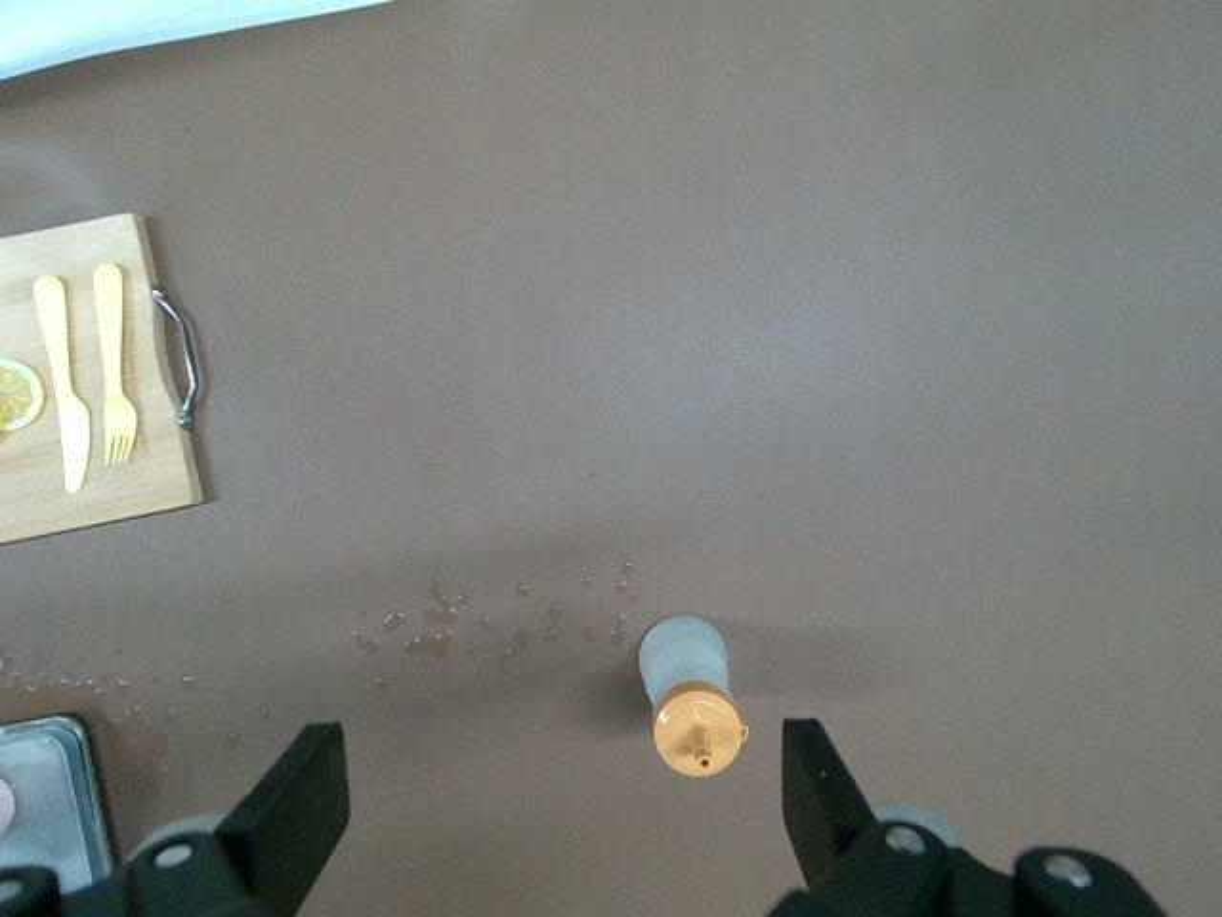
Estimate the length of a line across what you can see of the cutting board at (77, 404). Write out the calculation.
True size ≈ 23.7 cm
Opposite edges: (43, 232), (102, 522)
Size in the image = sqrt((102 - 43)^2 + (522 - 232)^2) = 296 px
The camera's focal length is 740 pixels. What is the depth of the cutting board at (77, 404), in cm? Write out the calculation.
Distance from the camera = focal length * true size / size in the image = 740 * 23.7 / 296 = 59.2 cm
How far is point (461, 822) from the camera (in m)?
0.61
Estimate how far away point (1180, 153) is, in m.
0.58
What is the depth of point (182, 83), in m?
0.60
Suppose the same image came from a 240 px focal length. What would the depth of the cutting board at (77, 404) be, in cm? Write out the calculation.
Distance from the camera = focal length * true size / size in the image = 240 * 23.7 / 296 = 19.2 cm
